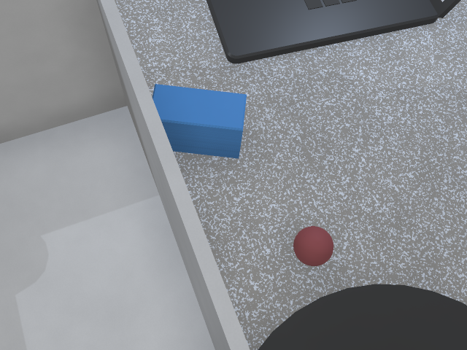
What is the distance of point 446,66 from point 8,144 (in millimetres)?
427

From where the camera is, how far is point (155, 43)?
457mm

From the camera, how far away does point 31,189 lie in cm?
38.5

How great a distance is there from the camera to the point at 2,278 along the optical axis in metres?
0.354

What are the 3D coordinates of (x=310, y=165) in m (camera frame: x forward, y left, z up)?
(0.412, -0.069, 0.009)

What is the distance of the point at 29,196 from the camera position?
1.255 ft

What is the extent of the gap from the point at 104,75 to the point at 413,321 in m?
0.311

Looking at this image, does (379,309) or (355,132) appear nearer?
(379,309)

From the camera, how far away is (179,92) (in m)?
0.373

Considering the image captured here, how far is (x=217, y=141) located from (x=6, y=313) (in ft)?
0.686

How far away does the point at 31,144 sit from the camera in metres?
0.402

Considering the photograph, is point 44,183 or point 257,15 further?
point 257,15

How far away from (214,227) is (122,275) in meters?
0.083

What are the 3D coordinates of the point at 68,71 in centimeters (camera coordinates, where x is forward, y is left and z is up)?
(35.4, 12.8, 8.0)

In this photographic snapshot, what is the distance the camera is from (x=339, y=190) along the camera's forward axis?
0.403 meters

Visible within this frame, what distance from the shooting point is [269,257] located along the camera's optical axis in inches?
14.80

